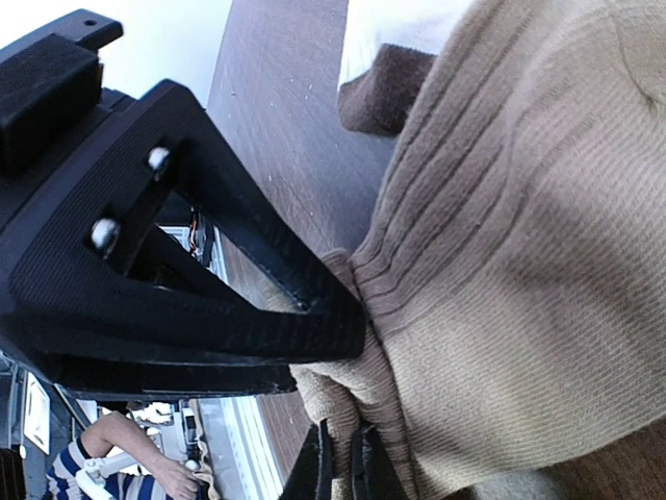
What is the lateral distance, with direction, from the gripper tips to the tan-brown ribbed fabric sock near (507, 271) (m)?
0.030 meters right
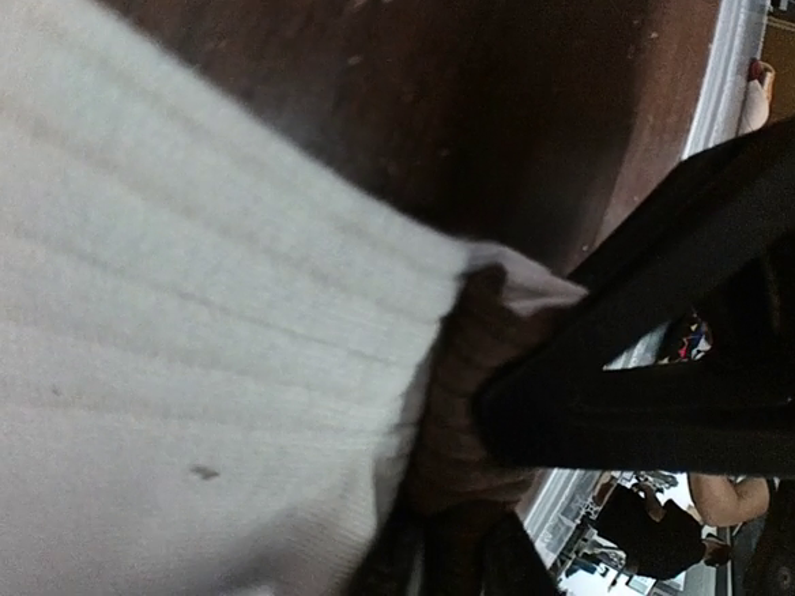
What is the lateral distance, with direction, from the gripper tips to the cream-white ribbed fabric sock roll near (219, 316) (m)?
0.024 meters left
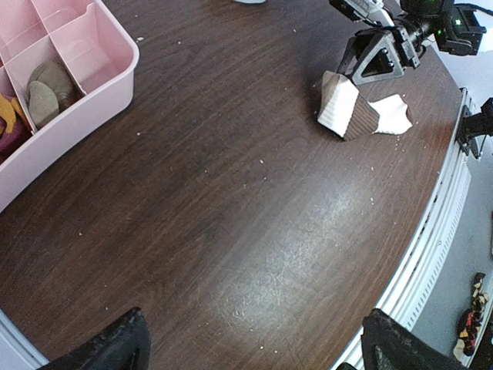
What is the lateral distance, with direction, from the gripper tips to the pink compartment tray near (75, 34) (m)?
0.204 meters left
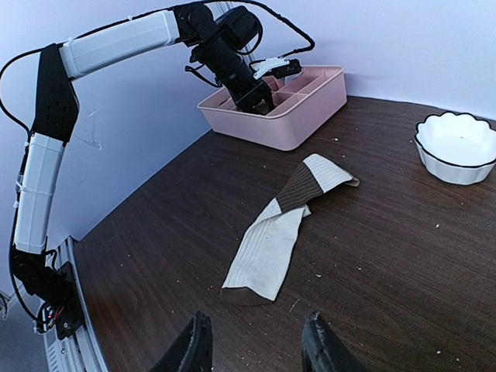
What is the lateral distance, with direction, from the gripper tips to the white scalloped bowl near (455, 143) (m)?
0.317 meters right
